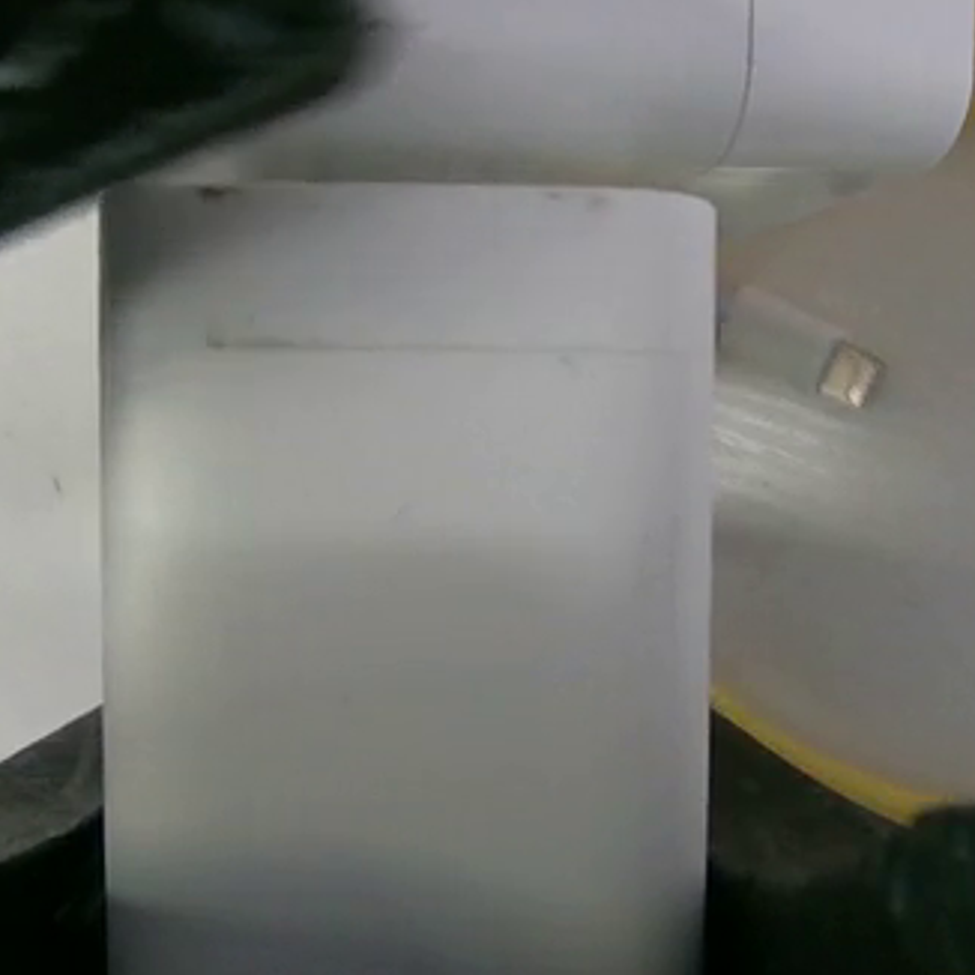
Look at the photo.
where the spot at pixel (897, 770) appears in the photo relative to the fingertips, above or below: Below.
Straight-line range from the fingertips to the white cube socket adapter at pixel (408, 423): 8.4 centimeters.
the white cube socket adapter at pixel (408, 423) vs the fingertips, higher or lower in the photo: Higher.
